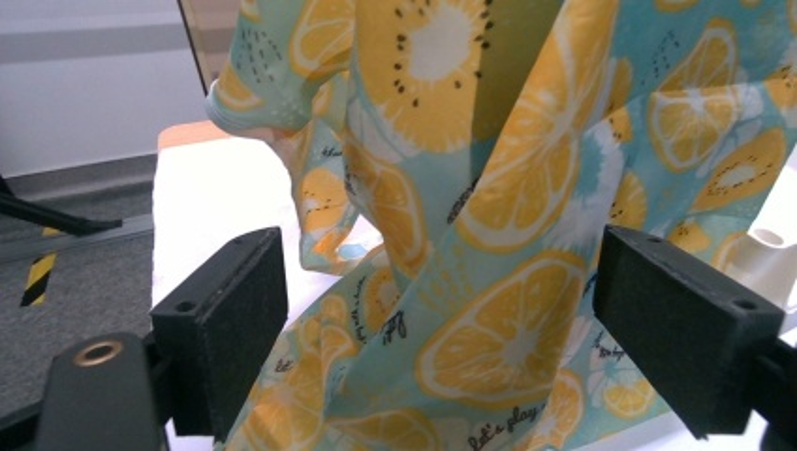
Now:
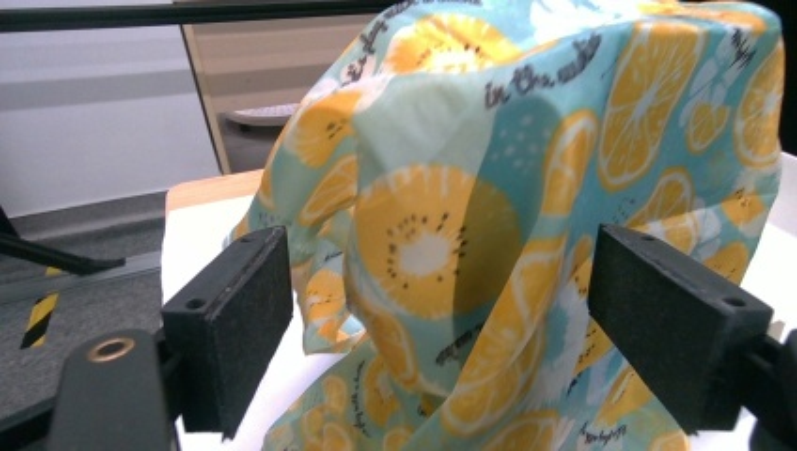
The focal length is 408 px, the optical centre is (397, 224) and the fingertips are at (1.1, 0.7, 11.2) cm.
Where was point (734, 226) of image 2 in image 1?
[776, 108]
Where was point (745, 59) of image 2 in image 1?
out of view
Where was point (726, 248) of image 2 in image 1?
[766, 134]
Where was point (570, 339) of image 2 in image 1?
[604, 180]
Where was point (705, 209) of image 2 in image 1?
[748, 84]
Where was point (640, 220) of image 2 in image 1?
[677, 83]
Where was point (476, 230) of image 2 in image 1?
[505, 5]
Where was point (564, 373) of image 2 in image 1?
[597, 216]
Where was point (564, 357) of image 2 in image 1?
[598, 199]
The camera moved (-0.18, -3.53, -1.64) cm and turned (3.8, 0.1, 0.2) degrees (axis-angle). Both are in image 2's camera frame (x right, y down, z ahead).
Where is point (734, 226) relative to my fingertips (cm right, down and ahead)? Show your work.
In image 1: (776, 108)
Lens distortion: small
With the camera's turn undone = (776, 108) rotated by (-3.8, -0.1, -0.2) degrees = (768, 136)
Disparity in y = 136 - 226 = -90 px
Pixels from centre = 136 - 224 = -88 px
Depth = (focal length * move down - pixels from centre * move ahead) / disparity = (408 * (-3.53) - (-88) * (-1.64)) / (-90) = (-1440.24 - 144.32) / (-90) = -1584.56 / (-90) = 17.6 cm
Right of the camera: about 14.7 cm
Down from the camera: about 0.1 cm
From the fingertips = (right, down, depth) - fingertips = (14.7, 0.1, 17.6) - (1.1, 0.7, 11.2) = (13.6, -0.6, 6.4) cm
If I closed now, would that point be between the fingertips? no
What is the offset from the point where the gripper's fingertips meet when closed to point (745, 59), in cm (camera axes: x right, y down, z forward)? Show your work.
In image 1: out of view, so can't triangulate
Depth by eye: about 14.3 cm
Right of the camera: about 12.3 cm
Down from the camera: about -5.9 cm
From the fingertips = (right, down, depth) - fingertips = (12.3, -5.9, 14.3) - (1.1, 0.7, 11.2) = (11.2, -6.6, 3.1) cm
If I closed now, would that point be between the fingertips? no
